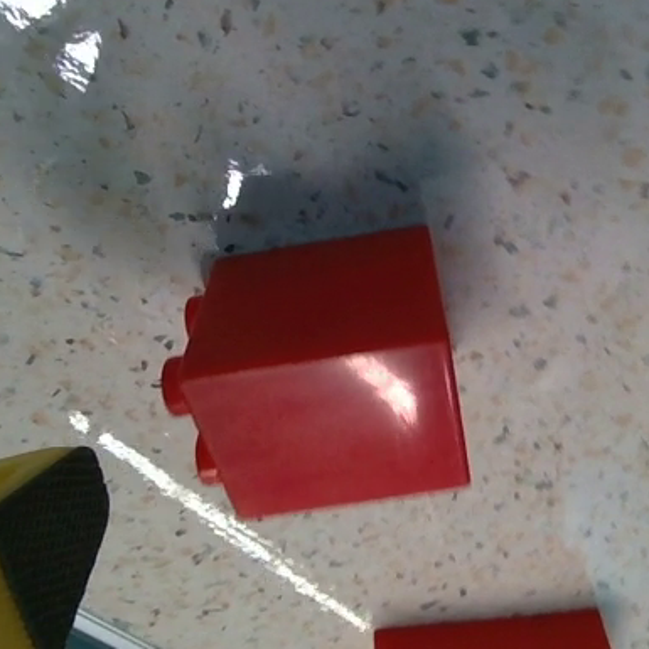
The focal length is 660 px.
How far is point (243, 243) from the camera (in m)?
0.12
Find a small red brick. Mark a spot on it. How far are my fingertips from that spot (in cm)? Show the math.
Where the fingertips would meet: pixel (408, 484), depth ~ 9.3 cm
Small red brick: pixel (319, 371), depth ~ 9.0 cm
Forward = object depth - fingertip depth = 9.0 - 9.3 = -0.3 cm
Right of the fingertips ~ -1.2 cm
Down from the fingertips ~ -1.7 cm
Straight-line distance = sqrt(forward**2 + right**2 + down**2) = sqrt((-0.3)**2 + (-1.2)**2 + (-1.7)**2) = 2.1 cm
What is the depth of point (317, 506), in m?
0.10
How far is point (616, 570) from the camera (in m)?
0.17
